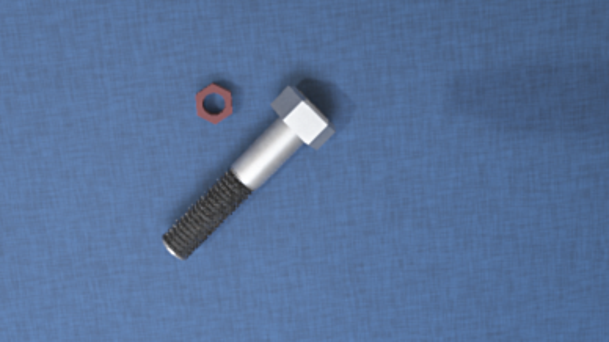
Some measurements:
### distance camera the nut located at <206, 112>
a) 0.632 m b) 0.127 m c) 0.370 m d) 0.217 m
c

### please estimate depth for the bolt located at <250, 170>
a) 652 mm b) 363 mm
b

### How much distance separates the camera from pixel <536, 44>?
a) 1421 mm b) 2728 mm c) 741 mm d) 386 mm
d

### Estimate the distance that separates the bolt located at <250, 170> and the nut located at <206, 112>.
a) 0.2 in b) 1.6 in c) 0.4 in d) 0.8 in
b

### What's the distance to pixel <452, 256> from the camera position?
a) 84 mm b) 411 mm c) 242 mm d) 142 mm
b

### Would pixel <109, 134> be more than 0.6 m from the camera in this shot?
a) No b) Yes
a

